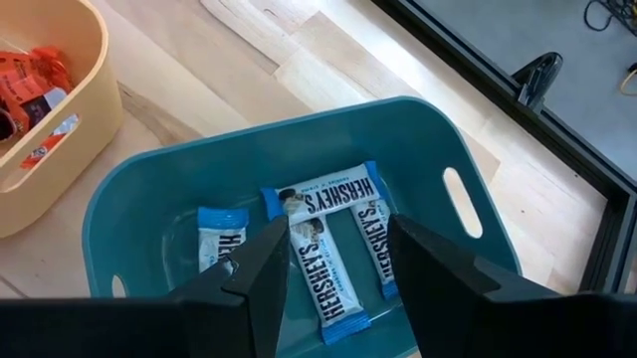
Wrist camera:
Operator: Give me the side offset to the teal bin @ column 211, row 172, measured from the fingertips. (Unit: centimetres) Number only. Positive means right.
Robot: -7.0
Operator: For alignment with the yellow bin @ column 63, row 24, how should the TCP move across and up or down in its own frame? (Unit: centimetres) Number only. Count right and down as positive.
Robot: [-15.7, -7.3]
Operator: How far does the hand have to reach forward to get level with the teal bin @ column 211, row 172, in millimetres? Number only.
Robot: 77
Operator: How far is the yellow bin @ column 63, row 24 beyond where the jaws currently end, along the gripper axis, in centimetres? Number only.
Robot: 10.9
